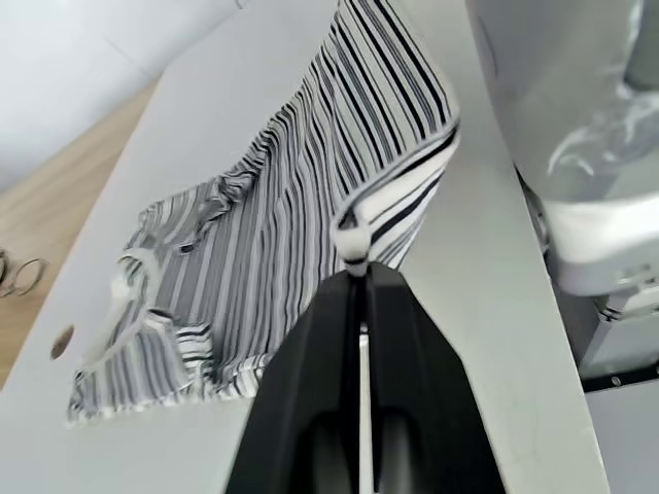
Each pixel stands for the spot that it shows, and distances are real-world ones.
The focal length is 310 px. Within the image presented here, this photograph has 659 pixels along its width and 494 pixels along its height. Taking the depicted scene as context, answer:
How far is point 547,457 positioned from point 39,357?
1.778ft

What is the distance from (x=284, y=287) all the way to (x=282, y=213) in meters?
0.076

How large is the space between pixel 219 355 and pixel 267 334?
0.055m

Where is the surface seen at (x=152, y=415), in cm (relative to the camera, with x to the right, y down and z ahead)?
(-15.9, 12.8, 26.3)

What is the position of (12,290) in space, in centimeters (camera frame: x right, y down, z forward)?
(-58.2, 4.7, 54.5)

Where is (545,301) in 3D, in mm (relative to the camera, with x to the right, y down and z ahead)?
(122, 22, 187)

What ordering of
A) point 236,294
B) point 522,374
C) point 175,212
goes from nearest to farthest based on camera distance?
point 522,374
point 236,294
point 175,212

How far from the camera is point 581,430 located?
153 mm

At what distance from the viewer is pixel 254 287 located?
0.265 m

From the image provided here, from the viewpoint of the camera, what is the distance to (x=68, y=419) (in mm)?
306

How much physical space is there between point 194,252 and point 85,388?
169 mm

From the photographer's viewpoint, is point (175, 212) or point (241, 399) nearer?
point (241, 399)

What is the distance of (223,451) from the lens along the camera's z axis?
224 mm

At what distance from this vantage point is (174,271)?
0.337 metres

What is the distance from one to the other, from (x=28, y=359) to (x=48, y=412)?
13.0 centimetres

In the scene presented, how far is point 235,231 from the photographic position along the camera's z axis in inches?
12.58

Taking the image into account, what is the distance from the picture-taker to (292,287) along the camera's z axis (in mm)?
241

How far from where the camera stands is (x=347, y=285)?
80mm

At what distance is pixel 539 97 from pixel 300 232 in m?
0.183

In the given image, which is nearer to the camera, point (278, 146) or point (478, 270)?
point (478, 270)

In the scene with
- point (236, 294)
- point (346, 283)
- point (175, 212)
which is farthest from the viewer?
point (175, 212)

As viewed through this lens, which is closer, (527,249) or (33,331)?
(527,249)

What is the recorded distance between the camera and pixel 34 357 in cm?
39.9
